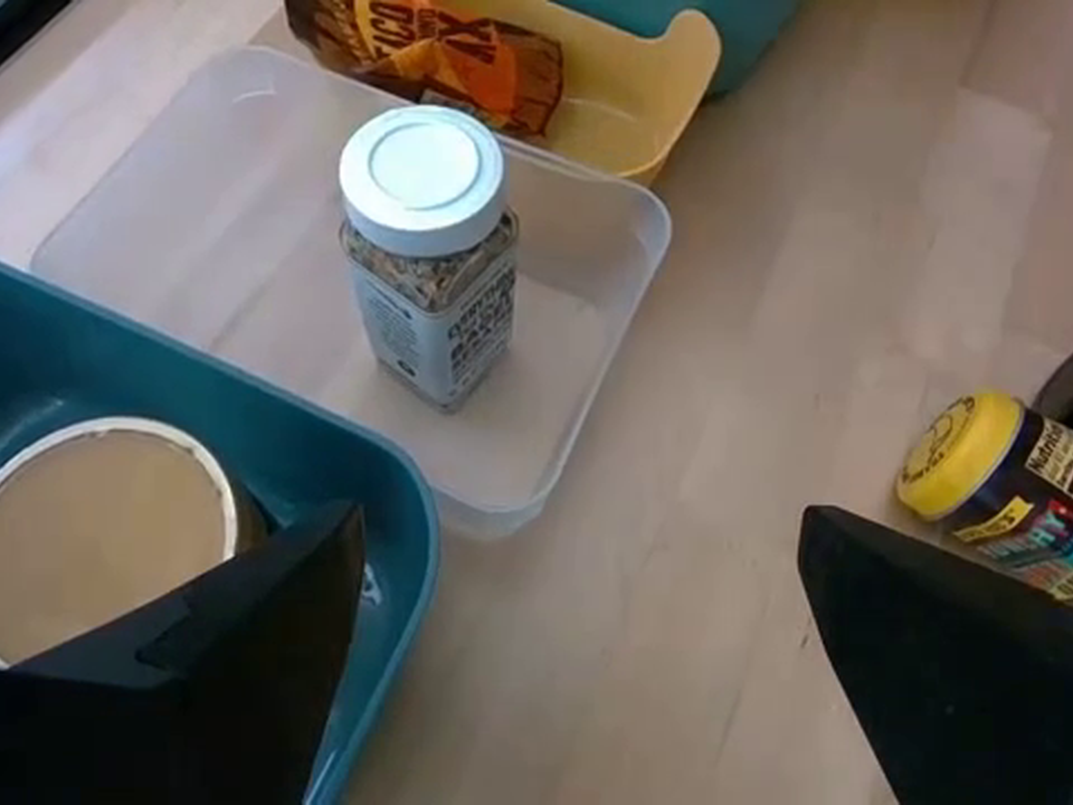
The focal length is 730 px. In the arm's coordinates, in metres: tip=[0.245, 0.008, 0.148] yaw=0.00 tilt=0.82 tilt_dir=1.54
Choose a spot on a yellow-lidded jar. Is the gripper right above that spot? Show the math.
Yellow-lidded jar: at (1029, 479)
Where the gripper would land: (514, 671)
Offset right in the picture ≈ 0.163 m
Offset up in the picture ≈ 0.052 m
Picture right, in the arm's axes = (cos(yaw), sin(yaw)) = (cos(0.00), sin(0.00)) = (1.000, 0.000)
Picture up, in the arm's axes = (-sin(yaw), cos(yaw)) = (0.000, 1.000)
Move = offset right · picture right + offset up · picture up = 0.163 · (1.000, 0.000) + 0.052 · (0.000, 1.000) = (0.163, 0.052) m
New position = tip + move = (0.245, 0.008) + (0.163, 0.052) = (0.408, 0.060) m
Distance to move = √(0.163² + 0.052²) = 0.171 m
Lined up (within 0.02 m)? 0.171 ≥ 0.02, so no
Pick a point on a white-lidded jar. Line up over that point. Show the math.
White-lidded jar: at (428, 258)
Where the gripper would land: (514, 671)
Offset right in the picture ≈ -0.028 m
Offset up in the picture ≈ 0.098 m
Picture right, in the arm's axes = (cos(yaw), sin(yaw)) = (cos(0.00), sin(0.00)) = (1.000, 0.000)
Picture up, in the arm's axes = (-sin(yaw), cos(yaw)) = (0.000, 1.000)
Move = offset right · picture right + offset up · picture up = -0.028 · (1.000, 0.000) + 0.098 · (0.000, 1.000) = (-0.028, 0.098) m
New position = tip + move = (0.245, 0.008) + (-0.028, 0.098) = (0.217, 0.106) m
Distance to move = √((-0.028)² + 0.098²) = 0.102 m
Lined up before moving (within 0.02 m)? 0.102 ≥ 0.02, so no
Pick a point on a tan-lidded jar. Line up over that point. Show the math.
Tan-lidded jar: at (92, 562)
Where the gripper would land: (514, 671)
Offset right in the picture ≈ -0.096 m
Offset up in the picture ≈ 0.008 m
Picture right, in the arm's axes = (cos(yaw), sin(yaw)) = (cos(0.00), sin(0.00)) = (1.000, 0.000)
Picture up, in the arm's axes = (-sin(yaw), cos(yaw)) = (0.000, 1.000)
Move = offset right · picture right + offset up · picture up = -0.096 · (1.000, 0.000) + 0.008 · (0.000, 1.000) = (-0.096, 0.008) m
New position = tip + move = (0.245, 0.008) + (-0.096, 0.008) = (0.149, 0.016) m
Distance to move = √((-0.096)² + 0.008²) = 0.096 m
Lined up before moving (within 0.02 m)? 0.096 ≥ 0.02, so no
